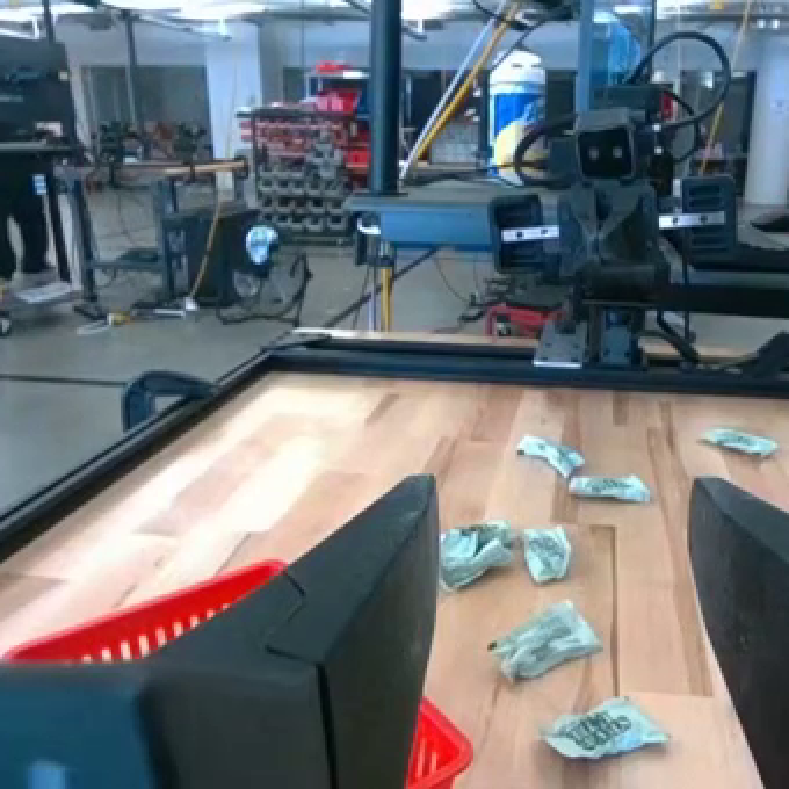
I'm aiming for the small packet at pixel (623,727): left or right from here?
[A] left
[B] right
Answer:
B
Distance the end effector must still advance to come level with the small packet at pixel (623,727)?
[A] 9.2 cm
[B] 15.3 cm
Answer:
B
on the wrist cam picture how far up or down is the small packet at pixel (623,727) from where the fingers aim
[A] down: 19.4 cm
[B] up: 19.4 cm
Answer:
A
